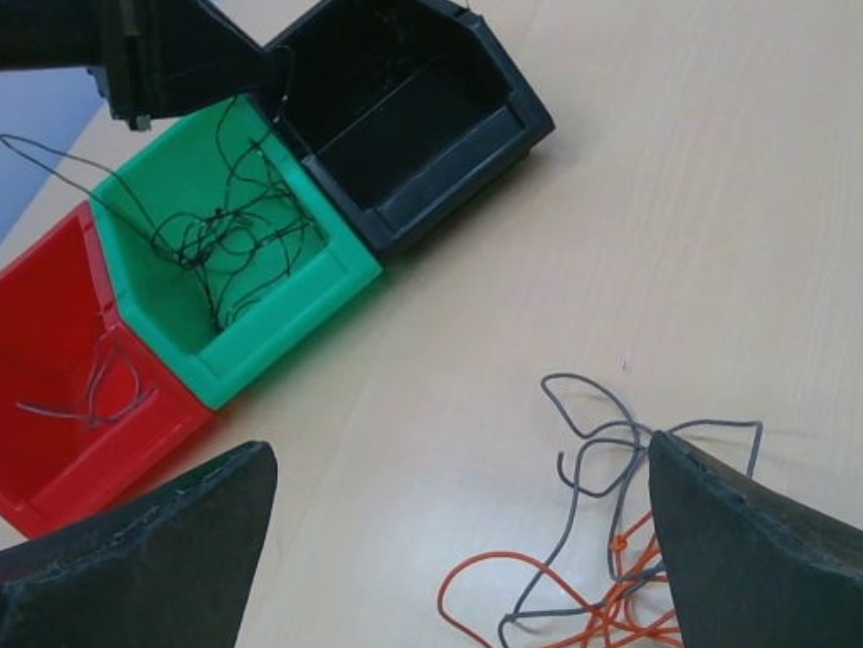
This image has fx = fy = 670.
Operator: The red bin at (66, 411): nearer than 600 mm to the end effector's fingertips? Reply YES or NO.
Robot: YES
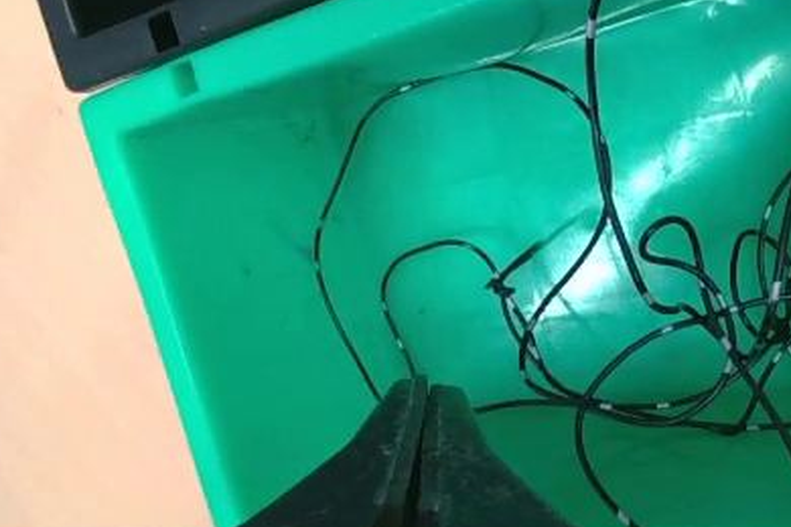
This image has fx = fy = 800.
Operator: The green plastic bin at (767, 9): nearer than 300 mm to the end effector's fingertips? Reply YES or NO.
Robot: YES
